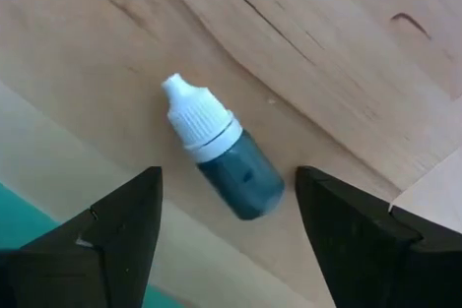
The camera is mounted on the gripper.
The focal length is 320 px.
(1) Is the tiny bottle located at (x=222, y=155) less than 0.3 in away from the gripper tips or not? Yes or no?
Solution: No.
